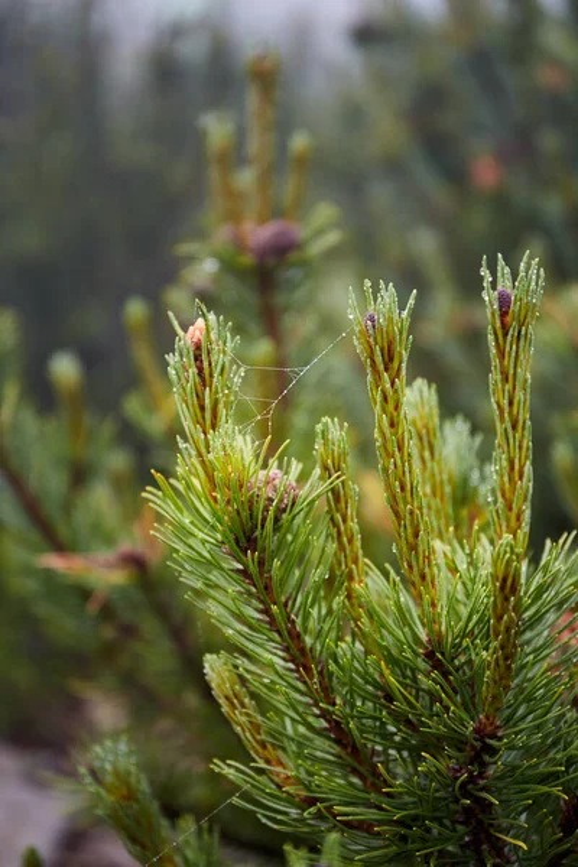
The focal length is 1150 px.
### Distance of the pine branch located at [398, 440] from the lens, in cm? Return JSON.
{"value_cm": 36.1}

